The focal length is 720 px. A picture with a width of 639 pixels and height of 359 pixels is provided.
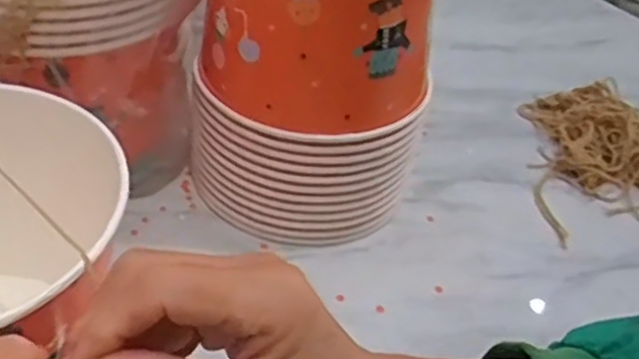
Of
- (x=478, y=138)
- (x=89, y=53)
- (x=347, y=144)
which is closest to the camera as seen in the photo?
(x=89, y=53)

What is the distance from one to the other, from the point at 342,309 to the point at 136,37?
20.7cm

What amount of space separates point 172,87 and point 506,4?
47.0 centimetres

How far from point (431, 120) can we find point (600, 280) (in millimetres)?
185

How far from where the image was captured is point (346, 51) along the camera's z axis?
1.335ft

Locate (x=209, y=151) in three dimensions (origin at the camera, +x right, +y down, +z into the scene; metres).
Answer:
(-0.075, -0.019, 0.482)

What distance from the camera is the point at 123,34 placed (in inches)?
15.74

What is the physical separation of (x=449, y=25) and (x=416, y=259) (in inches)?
13.13

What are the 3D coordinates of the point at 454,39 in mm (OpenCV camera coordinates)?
(134, -142, 730)

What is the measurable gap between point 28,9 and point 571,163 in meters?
0.413

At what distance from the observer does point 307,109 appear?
16.78 inches

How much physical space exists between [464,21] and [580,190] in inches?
10.06

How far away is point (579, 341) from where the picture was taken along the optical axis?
0.371 metres

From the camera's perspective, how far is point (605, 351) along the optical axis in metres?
0.344

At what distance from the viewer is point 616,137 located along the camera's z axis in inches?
23.09

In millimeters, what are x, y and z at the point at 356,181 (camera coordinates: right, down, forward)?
(23, 0, 473)

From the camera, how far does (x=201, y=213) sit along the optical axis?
0.499m

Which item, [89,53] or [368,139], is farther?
[368,139]

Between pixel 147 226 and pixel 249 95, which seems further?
pixel 147 226

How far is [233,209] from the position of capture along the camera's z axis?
489mm

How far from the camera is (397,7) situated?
40.1cm

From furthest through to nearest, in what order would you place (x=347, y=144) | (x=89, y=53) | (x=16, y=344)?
(x=347, y=144)
(x=89, y=53)
(x=16, y=344)

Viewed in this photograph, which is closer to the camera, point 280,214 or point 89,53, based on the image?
point 89,53
